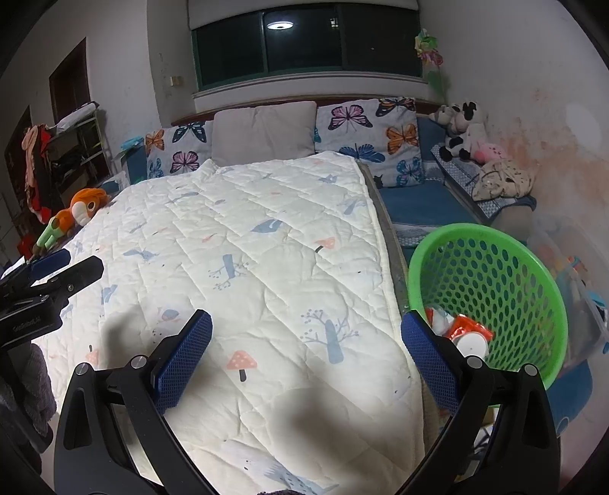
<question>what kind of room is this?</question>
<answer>a bedroom</answer>
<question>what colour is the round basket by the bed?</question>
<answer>It's bright green.</answer>
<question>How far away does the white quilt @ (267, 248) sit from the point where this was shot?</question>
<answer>That's 12.3 inches.</answer>
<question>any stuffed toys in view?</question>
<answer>Yes, a few.</answer>
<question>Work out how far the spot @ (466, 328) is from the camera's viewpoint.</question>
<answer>I'd say 13.3 inches.</answer>
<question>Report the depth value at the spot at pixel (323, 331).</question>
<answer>The depth is 8.2 inches.</answer>
